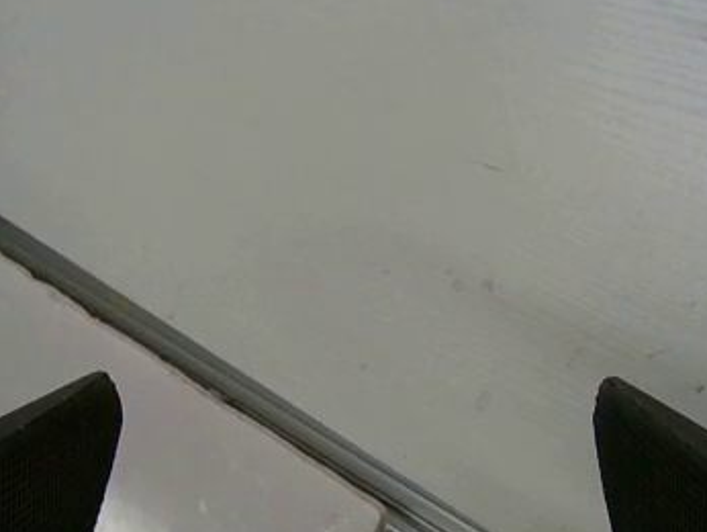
Question: how about the surface at (648, 250), is it farther than 73 cm from the camera
Answer: no

Question: Work out how far the surface at (17, 463) is from the camera's viewpoint.
Answer: 11.0 cm

Question: For the surface at (415, 530) and the surface at (646, 195), whose distance to the camera is larger?
Answer: the surface at (415, 530)

Question: camera to the surface at (413, 451) distance pls
Answer: 38.6 cm

Question: Depth reading at the surface at (479, 422)?
Answer: 36.4 cm

Question: What is the distance between the camera and the surface at (532, 199)?
Answer: 34.4 cm

